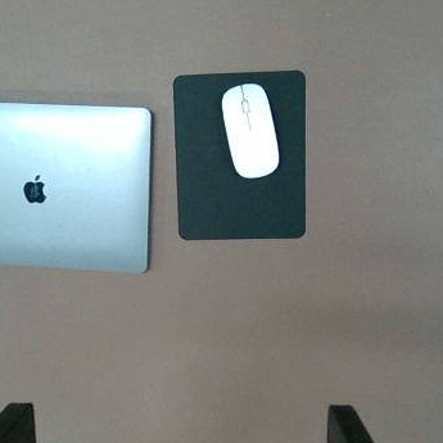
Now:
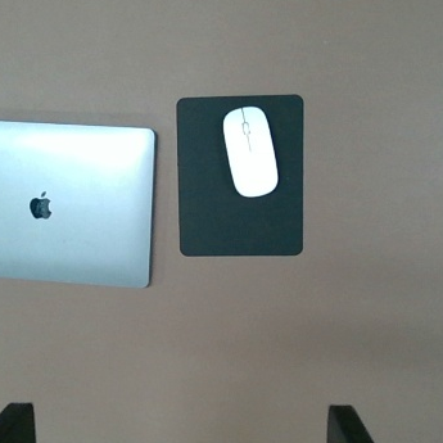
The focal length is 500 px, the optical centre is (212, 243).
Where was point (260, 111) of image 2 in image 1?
[260, 88]
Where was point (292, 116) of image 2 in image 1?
[293, 93]
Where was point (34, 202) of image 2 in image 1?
[28, 186]
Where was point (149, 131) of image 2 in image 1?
[145, 111]
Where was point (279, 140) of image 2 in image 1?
[280, 118]
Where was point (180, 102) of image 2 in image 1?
[177, 79]
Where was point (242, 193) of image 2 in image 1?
[242, 174]
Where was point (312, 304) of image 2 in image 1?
[316, 288]
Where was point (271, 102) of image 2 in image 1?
[272, 78]
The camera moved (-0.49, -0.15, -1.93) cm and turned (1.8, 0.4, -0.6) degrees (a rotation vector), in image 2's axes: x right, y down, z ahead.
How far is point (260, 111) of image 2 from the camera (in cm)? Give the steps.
Match in image 1: (260, 88)
Lens distortion: small
Corrected for the turn = (260, 88) rotated by (-1.8, -0.4, 0.6) degrees = (258, 106)
Parallax in y = 106 - 111 = -5 px, too small to triangulate
Depth by eye: about 62.8 cm
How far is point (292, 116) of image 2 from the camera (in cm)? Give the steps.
Match in image 1: (293, 93)
Lens distortion: small
Corrected for the turn = (293, 93) rotated by (-1.8, -0.4, 0.6) degrees = (290, 111)
Parallax in y = 111 - 116 = -5 px, too small to triangulate
Depth by eye: about 64.1 cm
